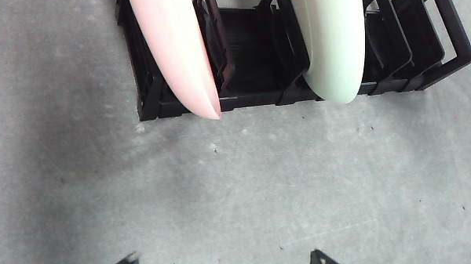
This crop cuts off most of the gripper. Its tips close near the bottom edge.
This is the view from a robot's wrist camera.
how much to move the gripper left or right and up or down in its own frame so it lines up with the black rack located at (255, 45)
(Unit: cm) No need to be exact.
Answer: It's 3 centimeters right and 7 centimeters up.
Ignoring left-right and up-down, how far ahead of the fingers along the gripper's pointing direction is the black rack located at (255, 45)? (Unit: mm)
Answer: Still 335 millimeters.
